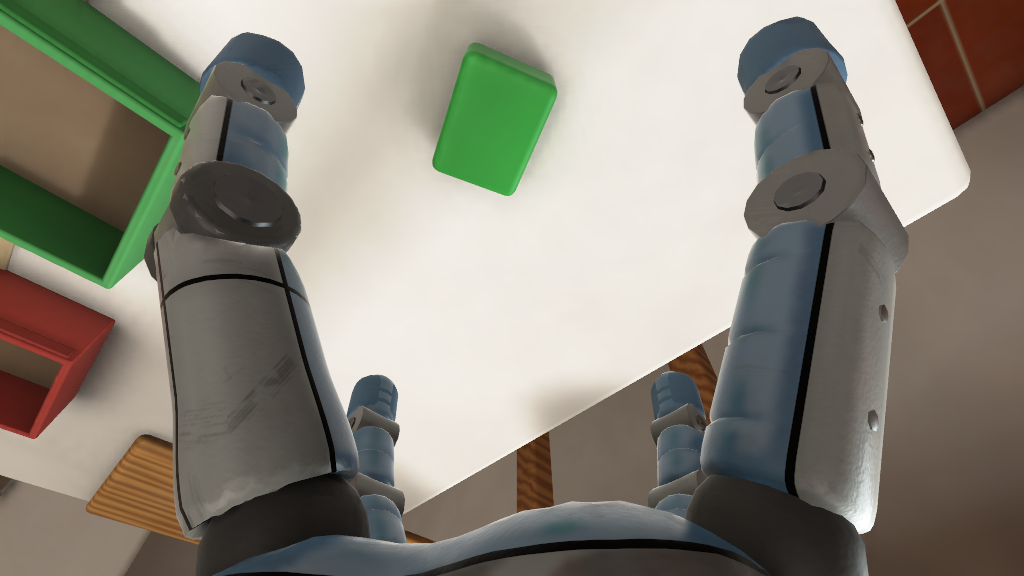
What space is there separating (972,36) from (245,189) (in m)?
1.371

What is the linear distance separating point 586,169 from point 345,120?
0.140m

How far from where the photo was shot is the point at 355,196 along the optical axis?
0.279m

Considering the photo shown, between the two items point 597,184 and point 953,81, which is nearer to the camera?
point 597,184

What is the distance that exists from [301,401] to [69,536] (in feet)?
5.360

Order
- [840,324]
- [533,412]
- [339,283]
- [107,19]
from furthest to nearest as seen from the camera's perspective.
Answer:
[533,412]
[339,283]
[107,19]
[840,324]

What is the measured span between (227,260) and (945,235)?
4.128ft

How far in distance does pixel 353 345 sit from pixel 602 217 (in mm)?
220

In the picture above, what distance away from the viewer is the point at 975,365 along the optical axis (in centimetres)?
76.6

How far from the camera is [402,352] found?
1.203 ft

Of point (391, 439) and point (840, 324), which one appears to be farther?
point (391, 439)

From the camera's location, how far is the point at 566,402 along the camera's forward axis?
0.407 meters

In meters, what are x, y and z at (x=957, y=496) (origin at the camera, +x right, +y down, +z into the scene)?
(0.689, 0.322, 0.695)

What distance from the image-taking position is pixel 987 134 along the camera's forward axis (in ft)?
3.152

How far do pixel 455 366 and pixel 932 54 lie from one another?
1.197 metres

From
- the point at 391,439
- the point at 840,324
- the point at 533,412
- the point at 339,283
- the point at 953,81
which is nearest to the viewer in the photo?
the point at 840,324

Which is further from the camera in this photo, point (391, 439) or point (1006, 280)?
point (1006, 280)

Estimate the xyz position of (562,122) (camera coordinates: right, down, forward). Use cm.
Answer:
(2.8, -9.2, 25.0)

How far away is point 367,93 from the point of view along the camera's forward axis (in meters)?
0.241

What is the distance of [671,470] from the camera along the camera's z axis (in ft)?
0.390

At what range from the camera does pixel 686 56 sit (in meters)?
0.228

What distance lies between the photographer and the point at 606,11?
21.6cm

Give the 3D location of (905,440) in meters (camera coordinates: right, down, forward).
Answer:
(0.682, 0.264, 0.780)
